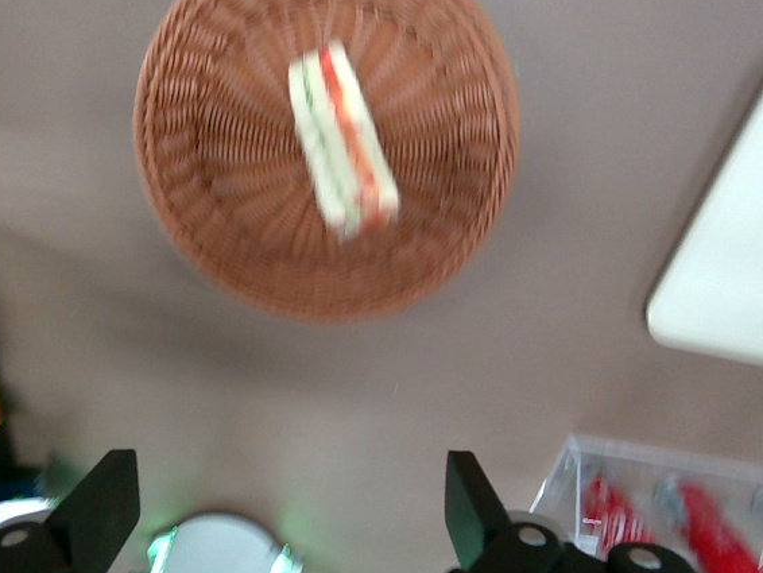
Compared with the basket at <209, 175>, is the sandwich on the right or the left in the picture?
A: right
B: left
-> A
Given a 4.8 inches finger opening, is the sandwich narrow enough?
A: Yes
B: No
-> A
